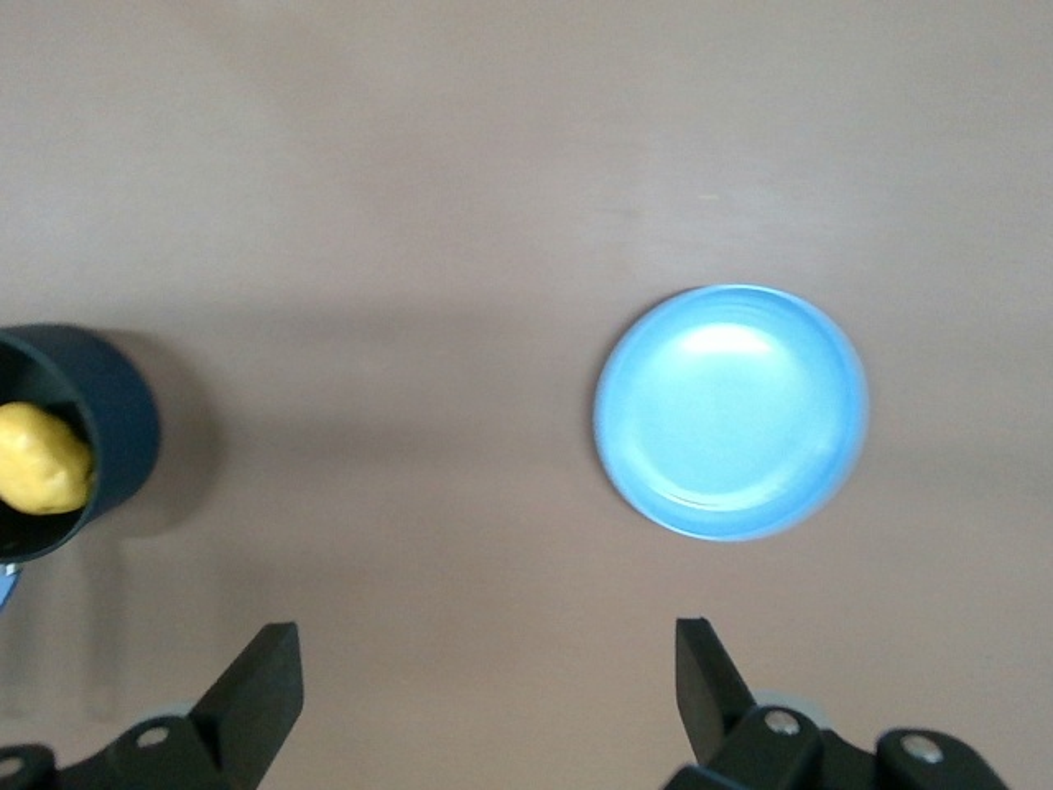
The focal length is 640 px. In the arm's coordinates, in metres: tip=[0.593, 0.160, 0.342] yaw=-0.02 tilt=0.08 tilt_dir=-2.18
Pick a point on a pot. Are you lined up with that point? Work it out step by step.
Pot: at (119, 413)
Spot straight below the gripper: (533, 393)
Offset right in the picture: about -0.302 m
Offset up in the picture: about -0.006 m
Picture right, in the arm's axes = (cos(yaw), sin(yaw)) = (cos(-0.02), sin(-0.02)) = (1.000, -0.020)
Picture up, in the arm's axes = (-sin(yaw), cos(yaw)) = (0.020, 1.000)
Move = offset right * picture right + offset up * picture up = -0.302 * (1.000, -0.020) + (-0.006) * (0.020, 1.000) = (-0.302, 0.000) m
Target = tip + move = (0.593, 0.160) + (-0.302, 0.000) = (0.291, 0.160) m
Length of the move = sqrt((-0.302)^2 + 0.000^2) = 0.302 m
Lined up (within 0.02 m)? 0.302 >= 0.02, so no
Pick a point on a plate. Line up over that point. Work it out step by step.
Plate: at (731, 413)
Spot straight below the gripper: (533, 393)
Offset right in the picture: about 0.153 m
Offset up in the picture: about -0.016 m
Picture right, in the arm's axes = (cos(yaw), sin(yaw)) = (cos(-0.02), sin(-0.02)) = (1.000, -0.020)
Picture up, in the arm's axes = (-sin(yaw), cos(yaw)) = (0.020, 1.000)
Move = offset right * picture right + offset up * picture up = 0.153 * (1.000, -0.020) + (-0.016) * (0.020, 1.000) = (0.153, -0.019) m
Target = tip + move = (0.593, 0.160) + (0.153, -0.019) = (0.746, 0.141) m
Length of the move = sqrt(0.153^2 + (-0.019)^2) = 0.154 m
Lined up to begin with (within 0.02 m)? 0.154 >= 0.02, so no
